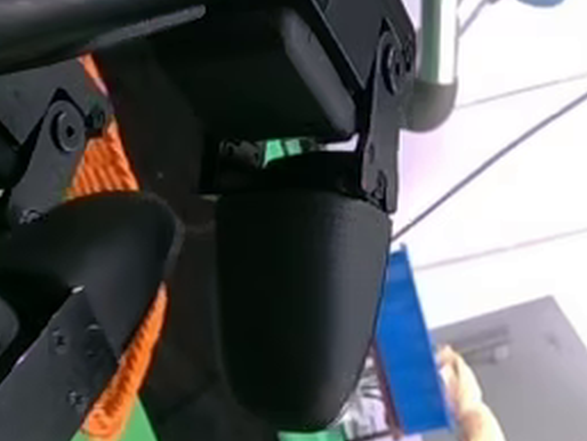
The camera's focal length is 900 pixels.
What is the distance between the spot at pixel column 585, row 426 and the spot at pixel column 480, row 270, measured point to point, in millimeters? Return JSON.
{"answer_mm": 872}
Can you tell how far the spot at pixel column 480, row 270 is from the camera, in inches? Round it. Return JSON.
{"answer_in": 92}
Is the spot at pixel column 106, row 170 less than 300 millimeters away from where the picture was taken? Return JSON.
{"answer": false}
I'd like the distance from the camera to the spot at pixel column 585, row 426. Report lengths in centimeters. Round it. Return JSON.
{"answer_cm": 149}
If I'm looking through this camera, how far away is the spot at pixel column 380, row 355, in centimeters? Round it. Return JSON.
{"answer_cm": 123}
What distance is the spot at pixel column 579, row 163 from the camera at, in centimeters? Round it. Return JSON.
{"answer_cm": 221}
